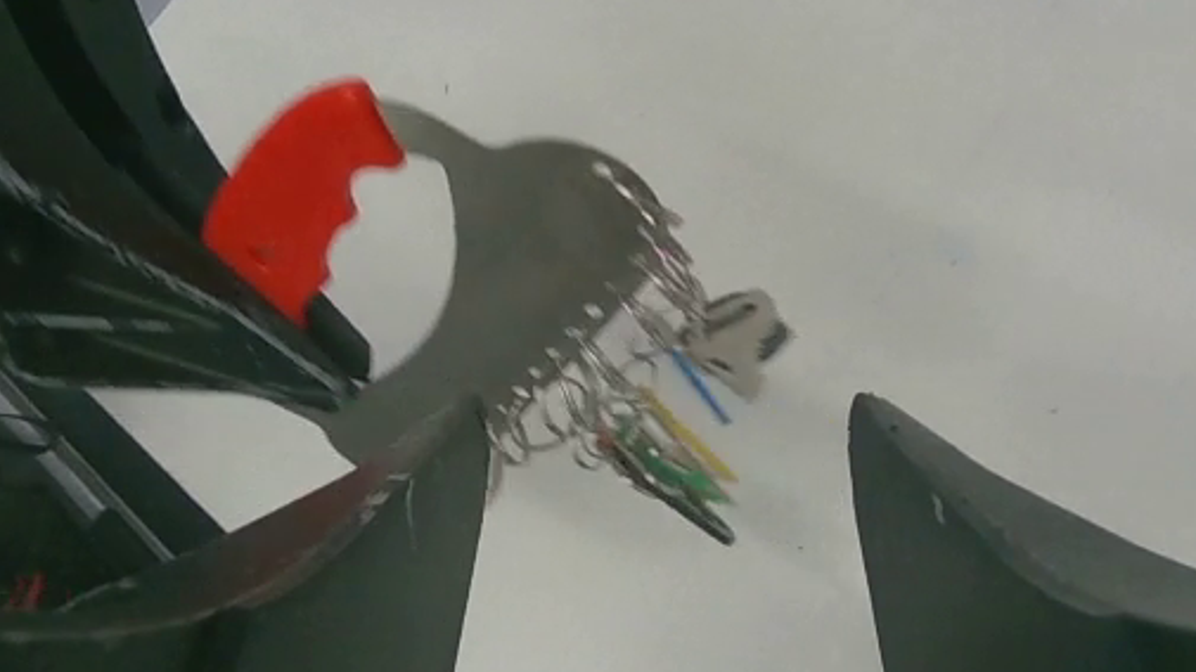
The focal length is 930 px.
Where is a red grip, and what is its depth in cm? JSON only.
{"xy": [280, 207], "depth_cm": 20.1}
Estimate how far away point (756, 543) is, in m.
0.389
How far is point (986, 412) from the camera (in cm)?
37.7
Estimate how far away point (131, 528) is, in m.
0.505
